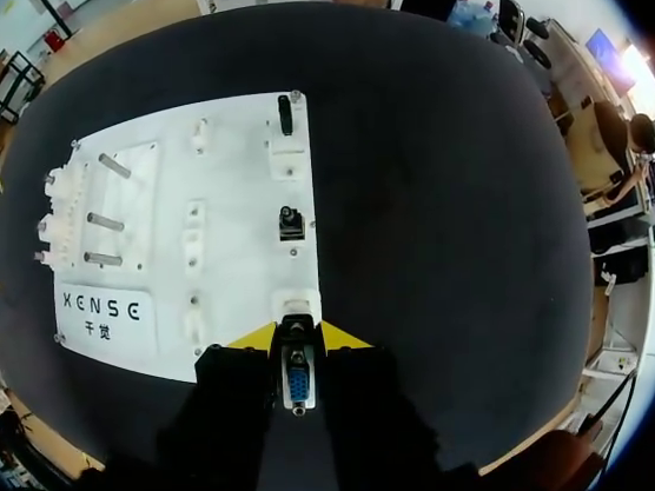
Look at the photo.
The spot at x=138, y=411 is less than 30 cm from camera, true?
Yes.
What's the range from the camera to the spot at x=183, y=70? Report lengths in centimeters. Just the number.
19.9
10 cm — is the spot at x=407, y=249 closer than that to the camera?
No.
